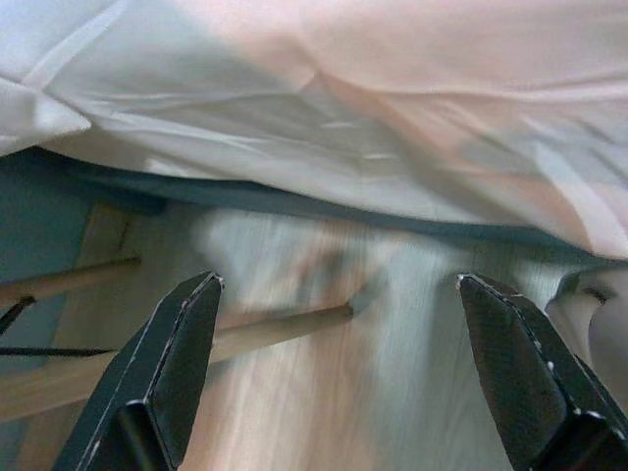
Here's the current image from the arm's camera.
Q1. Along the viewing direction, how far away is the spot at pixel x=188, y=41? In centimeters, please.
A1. 18.0

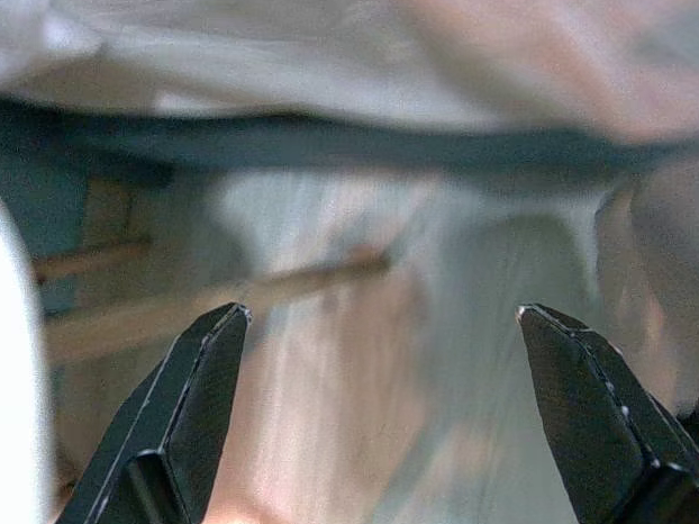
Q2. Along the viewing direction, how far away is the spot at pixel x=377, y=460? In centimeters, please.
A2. 49.0

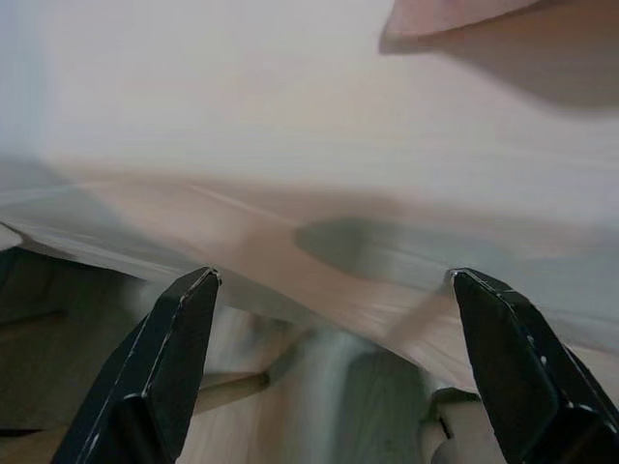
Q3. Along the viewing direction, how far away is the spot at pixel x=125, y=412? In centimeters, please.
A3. 6.5

